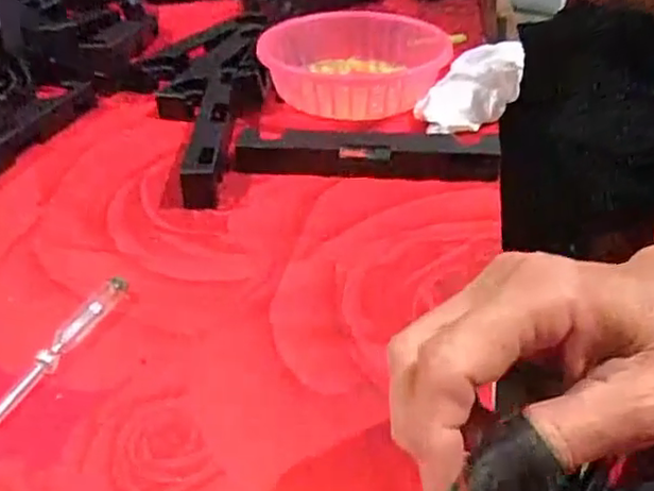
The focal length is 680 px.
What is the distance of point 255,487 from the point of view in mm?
298

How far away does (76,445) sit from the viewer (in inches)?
12.37

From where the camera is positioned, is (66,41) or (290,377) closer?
(290,377)

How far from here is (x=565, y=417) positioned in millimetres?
215

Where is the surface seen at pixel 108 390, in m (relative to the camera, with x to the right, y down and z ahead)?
(-0.111, 0.073, 0.344)

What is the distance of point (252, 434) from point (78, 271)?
0.17m

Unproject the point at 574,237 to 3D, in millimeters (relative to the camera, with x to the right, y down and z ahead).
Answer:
(286, -9, 787)

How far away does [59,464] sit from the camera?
12.03 inches

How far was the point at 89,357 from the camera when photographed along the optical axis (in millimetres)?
360

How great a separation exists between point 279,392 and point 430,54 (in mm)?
494

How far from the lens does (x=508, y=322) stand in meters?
0.21

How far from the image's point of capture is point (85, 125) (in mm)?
590

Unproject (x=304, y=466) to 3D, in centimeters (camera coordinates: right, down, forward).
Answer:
(-1.0, 9.9, 30.5)

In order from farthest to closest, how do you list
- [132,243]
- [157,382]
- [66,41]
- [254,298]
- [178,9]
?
[178,9], [66,41], [132,243], [254,298], [157,382]

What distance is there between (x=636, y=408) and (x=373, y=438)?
0.13 meters

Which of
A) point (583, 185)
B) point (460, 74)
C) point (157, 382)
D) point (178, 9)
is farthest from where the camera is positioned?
point (178, 9)

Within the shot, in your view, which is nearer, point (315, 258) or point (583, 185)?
point (315, 258)

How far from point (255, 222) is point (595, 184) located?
0.44 meters

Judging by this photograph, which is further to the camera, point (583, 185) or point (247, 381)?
point (583, 185)

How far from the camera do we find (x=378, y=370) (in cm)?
34.8

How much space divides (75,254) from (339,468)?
0.23 meters

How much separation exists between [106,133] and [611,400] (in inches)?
19.25

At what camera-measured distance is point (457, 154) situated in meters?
0.49
